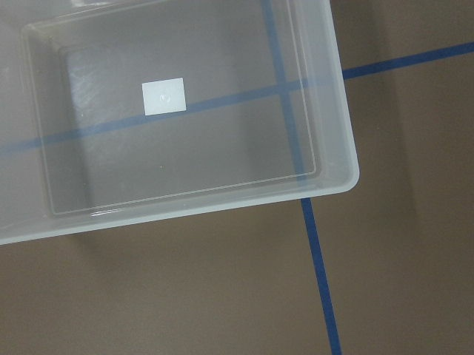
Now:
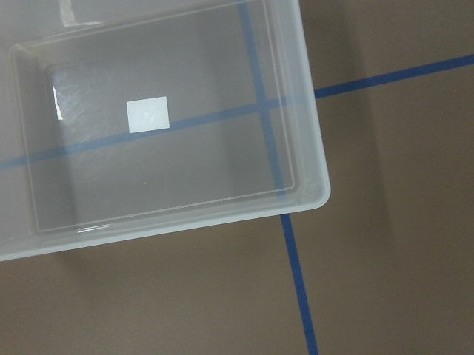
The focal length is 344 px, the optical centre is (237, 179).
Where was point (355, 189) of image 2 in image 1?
[377, 175]
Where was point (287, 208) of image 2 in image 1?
[313, 192]
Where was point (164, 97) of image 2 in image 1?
[181, 79]
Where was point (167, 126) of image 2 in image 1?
[184, 109]
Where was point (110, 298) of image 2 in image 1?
[126, 283]
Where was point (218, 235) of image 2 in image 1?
[235, 220]
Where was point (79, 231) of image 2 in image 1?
[95, 214]
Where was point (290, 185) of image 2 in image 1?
[311, 170]
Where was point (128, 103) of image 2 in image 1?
[144, 84]
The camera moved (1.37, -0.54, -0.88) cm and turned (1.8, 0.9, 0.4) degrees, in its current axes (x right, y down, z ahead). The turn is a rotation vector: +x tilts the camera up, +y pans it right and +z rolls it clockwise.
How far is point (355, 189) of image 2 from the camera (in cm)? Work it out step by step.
Match in image 1: (377, 175)
Lens distortion: small
Without the rotation = (377, 175) rotated by (-1.8, -0.9, -0.4) degrees = (371, 185)
Shift in x = 371 - 355 = 16 px
Pixels from centre = 371 - 237 = 134 px
Depth = (focal length * move right - pixels from centre * move ahead) / shift = (344 * 1.37 - 134 * (-0.88)) / 16 = (471.28 - (-117.92)) / 16 = 589.2 / 16 = 36.8 cm
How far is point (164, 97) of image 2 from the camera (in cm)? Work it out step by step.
Match in image 1: (181, 79)
Lens distortion: small
Without the rotation = (181, 79) rotated by (-1.8, -0.9, -0.4) degrees = (175, 91)
Shift in x = 175 - 164 = 11 px
Pixels from centre = 175 - 237 = -62 px
Depth = (focal length * move right - pixels from centre * move ahead) / shift = (344 * 1.37 - (-62) * (-0.88)) / 11 = (471.28 - 54.56) / 11 = 416.72 / 11 = 37.9 cm
